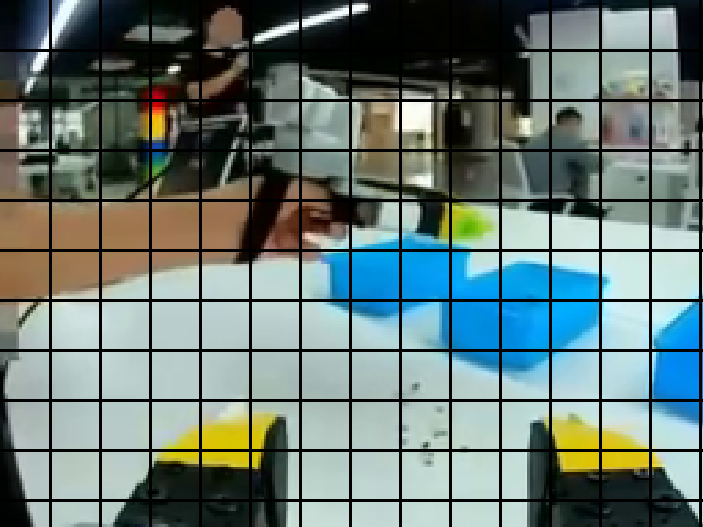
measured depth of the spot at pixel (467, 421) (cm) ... 36.1
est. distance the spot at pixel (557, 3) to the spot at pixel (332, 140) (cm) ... 513.0
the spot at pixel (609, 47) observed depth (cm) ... 358.2
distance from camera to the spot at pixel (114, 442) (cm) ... 32.9
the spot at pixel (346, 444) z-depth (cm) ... 34.1
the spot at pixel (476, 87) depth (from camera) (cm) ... 432.6
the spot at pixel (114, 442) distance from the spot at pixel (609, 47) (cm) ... 453.7
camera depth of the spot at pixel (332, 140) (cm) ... 37.4
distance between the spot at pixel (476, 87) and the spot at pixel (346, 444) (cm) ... 453.0
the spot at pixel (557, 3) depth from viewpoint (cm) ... 425.2
